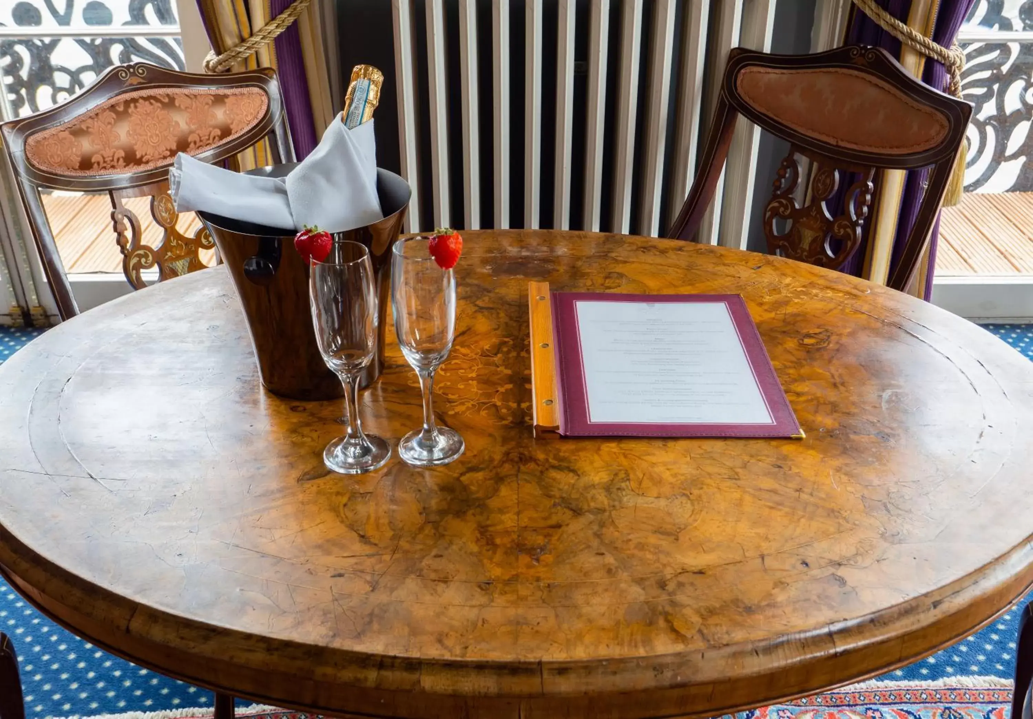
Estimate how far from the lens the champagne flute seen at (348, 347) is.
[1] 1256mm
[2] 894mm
1
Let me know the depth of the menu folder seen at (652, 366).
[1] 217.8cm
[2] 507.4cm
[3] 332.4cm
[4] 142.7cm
4
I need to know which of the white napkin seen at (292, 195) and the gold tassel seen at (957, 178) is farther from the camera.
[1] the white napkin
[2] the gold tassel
2
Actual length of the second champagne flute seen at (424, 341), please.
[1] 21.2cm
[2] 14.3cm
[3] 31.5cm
1
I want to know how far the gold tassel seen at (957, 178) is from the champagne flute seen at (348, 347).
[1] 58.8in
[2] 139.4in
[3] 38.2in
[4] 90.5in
1
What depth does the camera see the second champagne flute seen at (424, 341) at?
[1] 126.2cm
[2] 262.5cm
1
